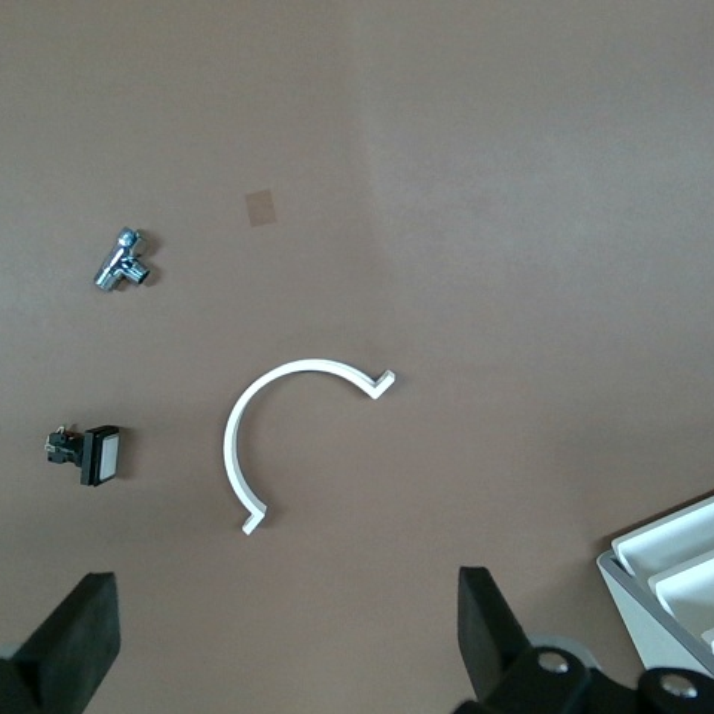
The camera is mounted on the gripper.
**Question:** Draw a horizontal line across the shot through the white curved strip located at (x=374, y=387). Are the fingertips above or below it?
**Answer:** below

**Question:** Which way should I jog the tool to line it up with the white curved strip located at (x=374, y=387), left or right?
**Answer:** right

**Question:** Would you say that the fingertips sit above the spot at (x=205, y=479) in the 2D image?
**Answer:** no

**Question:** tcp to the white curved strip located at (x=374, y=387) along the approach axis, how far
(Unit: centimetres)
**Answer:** around 35.2 cm

